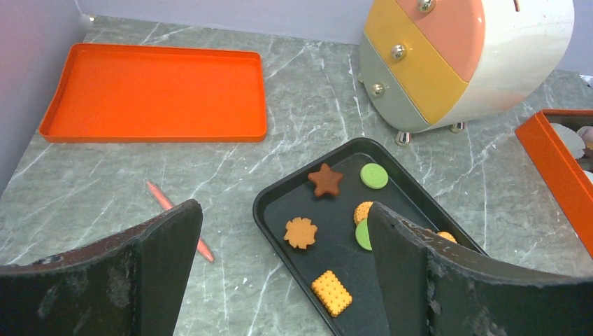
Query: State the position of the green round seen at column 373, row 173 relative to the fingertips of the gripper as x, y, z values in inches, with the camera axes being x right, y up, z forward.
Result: (5.1, 0.5, 12.8)
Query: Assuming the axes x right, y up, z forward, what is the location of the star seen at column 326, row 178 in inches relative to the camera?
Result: (1.8, -0.5, 17.5)
